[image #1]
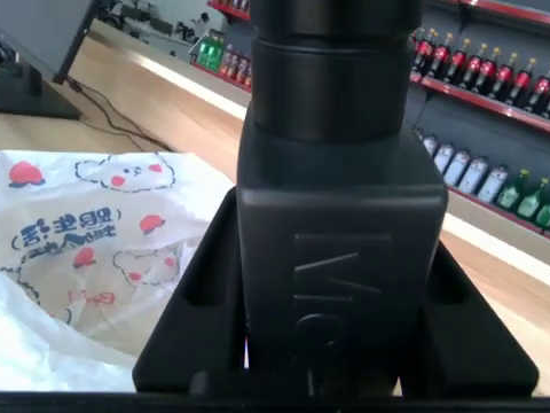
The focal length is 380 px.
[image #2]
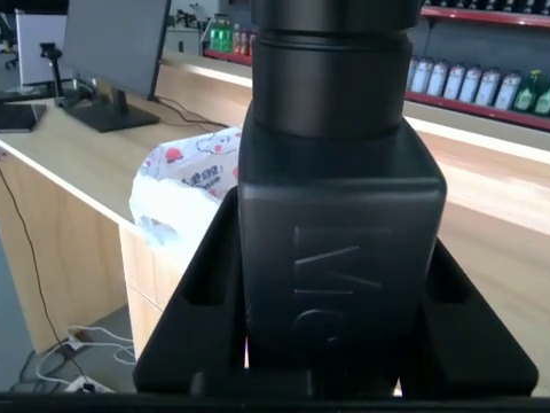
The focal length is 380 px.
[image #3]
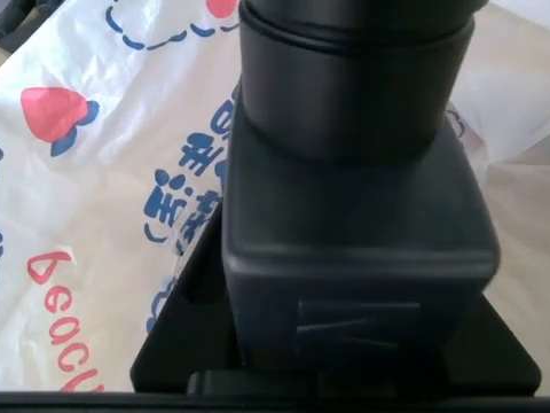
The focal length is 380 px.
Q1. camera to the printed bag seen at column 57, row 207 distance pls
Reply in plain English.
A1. Around 15.1cm.

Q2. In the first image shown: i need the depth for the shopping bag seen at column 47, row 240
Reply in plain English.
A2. About 39.4cm.

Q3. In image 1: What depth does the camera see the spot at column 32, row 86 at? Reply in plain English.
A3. It's about 75.6cm away.

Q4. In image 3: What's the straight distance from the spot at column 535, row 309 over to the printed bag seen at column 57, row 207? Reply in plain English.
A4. My estimate is 17.7cm.

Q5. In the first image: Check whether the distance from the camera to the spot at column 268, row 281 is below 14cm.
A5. yep

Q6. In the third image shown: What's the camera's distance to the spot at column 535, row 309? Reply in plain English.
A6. 12.1cm from the camera.

